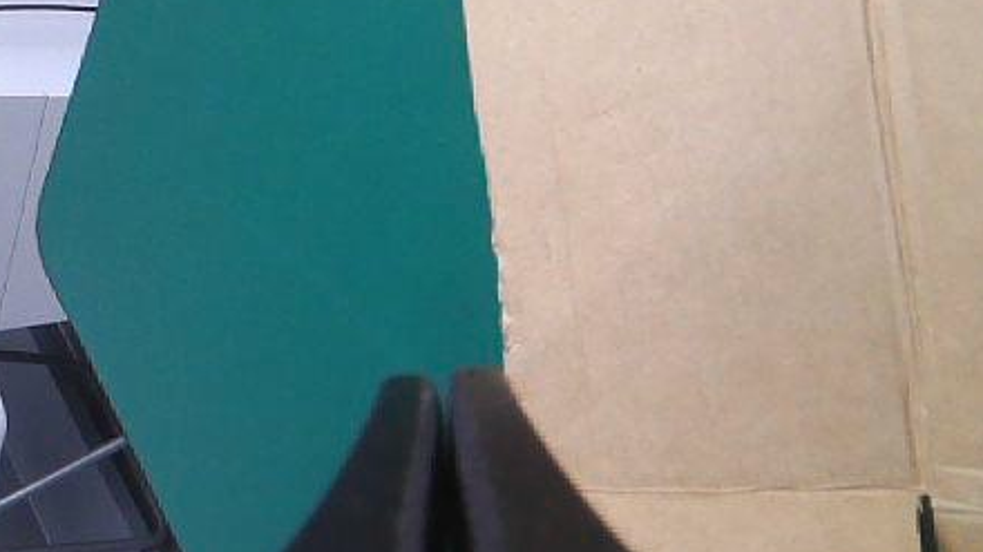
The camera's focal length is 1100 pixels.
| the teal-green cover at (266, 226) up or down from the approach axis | down |
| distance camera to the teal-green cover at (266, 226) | 455 mm |
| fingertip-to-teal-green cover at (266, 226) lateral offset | left: 66 mm |
